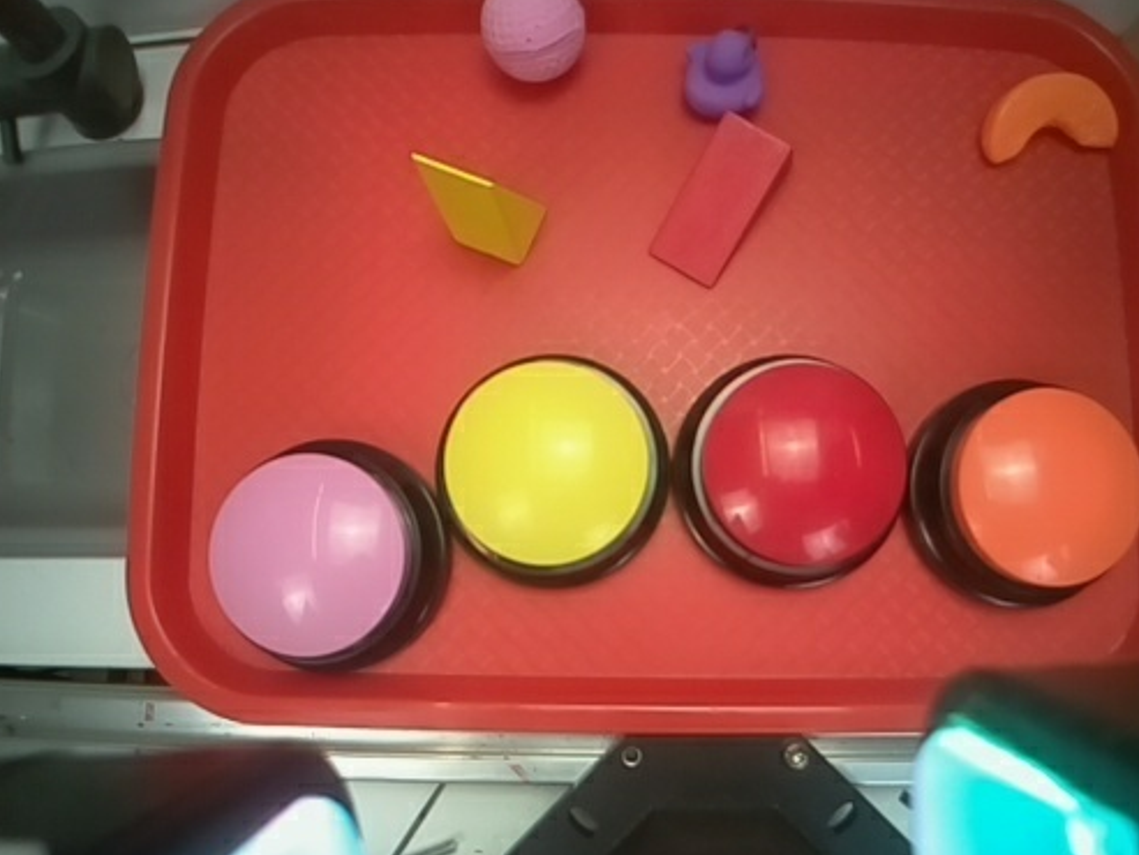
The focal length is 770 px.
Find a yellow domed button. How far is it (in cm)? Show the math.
Pixel: (551, 465)
Endpoints: (471, 389), (630, 548)
Span in pixels = √((630 − 471)² + (548 − 389)²) = 225 px
Actual span ≈ 7.8 cm
Depth = focal length × actual span / span in pixels = 770 × 7.8 / 225 = 26.7 cm
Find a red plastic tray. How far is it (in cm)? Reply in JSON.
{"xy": [204, 301], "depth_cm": 29.7}
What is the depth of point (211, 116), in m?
0.298
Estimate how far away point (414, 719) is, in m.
0.274
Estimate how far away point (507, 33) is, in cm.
27.3
